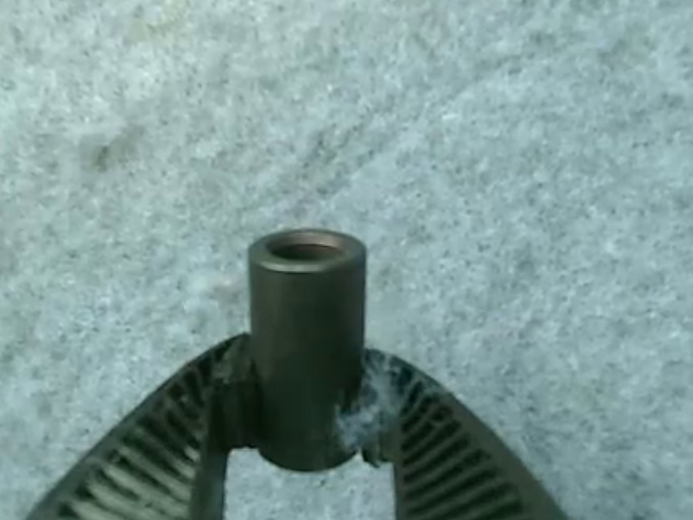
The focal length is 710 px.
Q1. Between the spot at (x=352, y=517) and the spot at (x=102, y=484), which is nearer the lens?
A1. The spot at (x=102, y=484).

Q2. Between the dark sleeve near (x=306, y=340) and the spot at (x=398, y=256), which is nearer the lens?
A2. The dark sleeve near (x=306, y=340).

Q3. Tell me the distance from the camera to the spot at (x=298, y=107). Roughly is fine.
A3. Roughly 17 cm.

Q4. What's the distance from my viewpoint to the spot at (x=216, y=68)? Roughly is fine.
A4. Roughly 17 cm.

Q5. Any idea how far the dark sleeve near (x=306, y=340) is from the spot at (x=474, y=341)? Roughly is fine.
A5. Roughly 6 cm.

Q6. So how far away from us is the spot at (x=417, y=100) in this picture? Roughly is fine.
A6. Roughly 16 cm.

